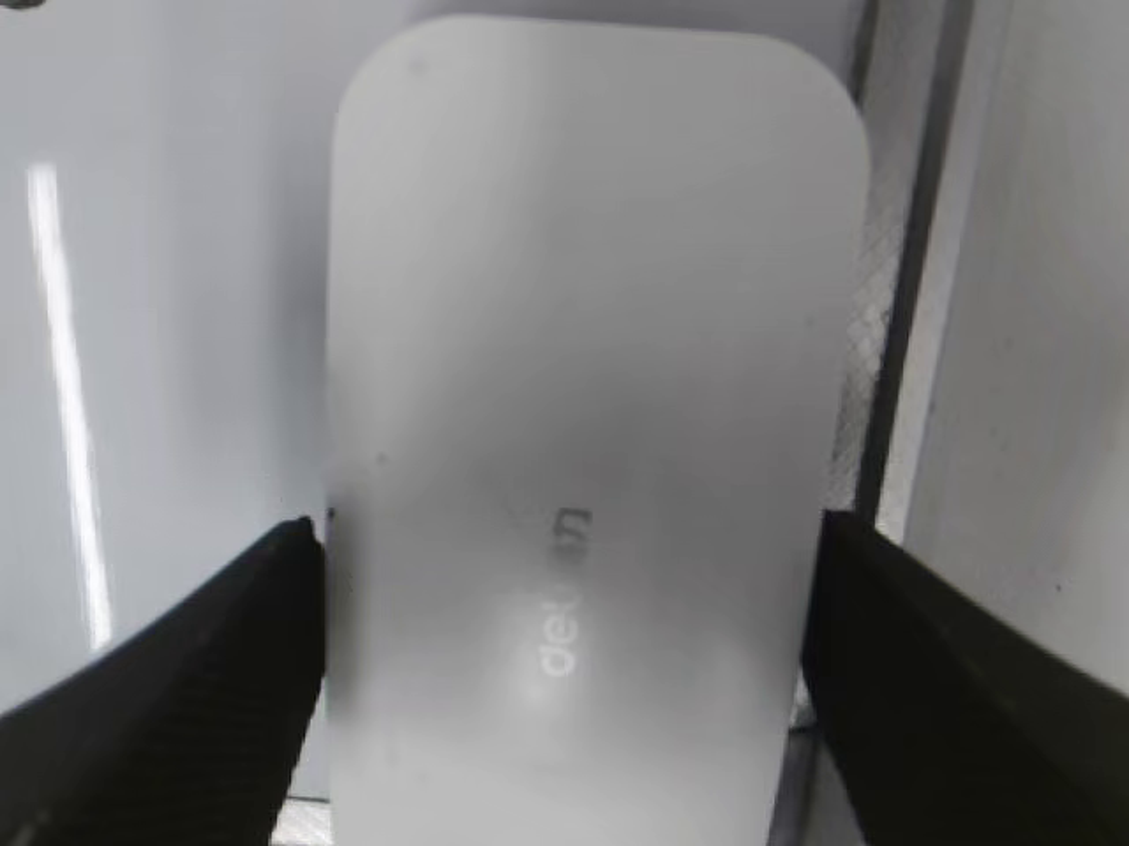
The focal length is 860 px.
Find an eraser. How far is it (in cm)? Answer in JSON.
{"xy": [583, 353], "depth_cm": 10.5}
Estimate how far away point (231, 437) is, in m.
0.147
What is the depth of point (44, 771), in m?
0.065
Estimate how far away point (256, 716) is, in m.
0.097
